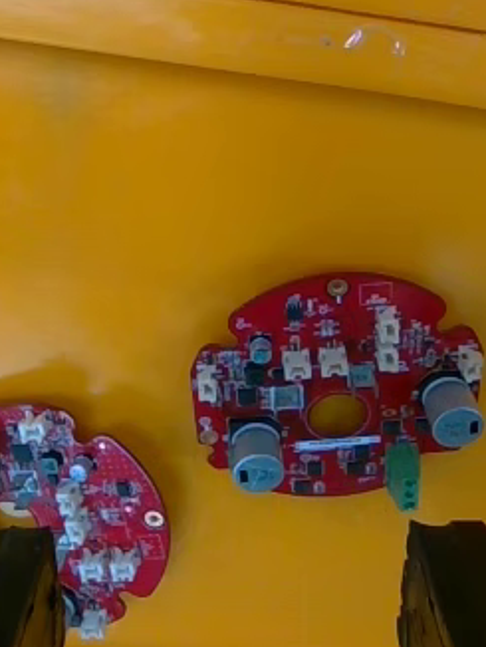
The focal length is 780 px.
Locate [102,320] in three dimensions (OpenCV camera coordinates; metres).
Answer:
(-0.045, -0.002, 0.253)

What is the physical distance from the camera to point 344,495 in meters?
0.282

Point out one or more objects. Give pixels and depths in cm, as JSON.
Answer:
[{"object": "yellow bin", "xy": [256, 22], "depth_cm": 15.0}]

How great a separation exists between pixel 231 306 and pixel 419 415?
0.232 feet

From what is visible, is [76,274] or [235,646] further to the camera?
[235,646]

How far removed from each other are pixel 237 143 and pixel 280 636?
19.2 centimetres

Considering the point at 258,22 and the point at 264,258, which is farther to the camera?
the point at 264,258

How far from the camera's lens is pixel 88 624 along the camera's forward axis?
289mm

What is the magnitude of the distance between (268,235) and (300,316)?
0.027m

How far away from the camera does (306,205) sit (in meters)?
0.237

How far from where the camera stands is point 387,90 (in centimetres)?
15.9

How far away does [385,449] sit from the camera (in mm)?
271

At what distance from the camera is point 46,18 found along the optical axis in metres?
0.149

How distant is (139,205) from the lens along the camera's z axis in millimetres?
235

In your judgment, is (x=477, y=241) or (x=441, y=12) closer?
(x=441, y=12)

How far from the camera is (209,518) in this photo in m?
0.291

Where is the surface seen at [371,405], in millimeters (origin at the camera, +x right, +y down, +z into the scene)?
(42, 26, 261)

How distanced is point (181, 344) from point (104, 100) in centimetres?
8.3
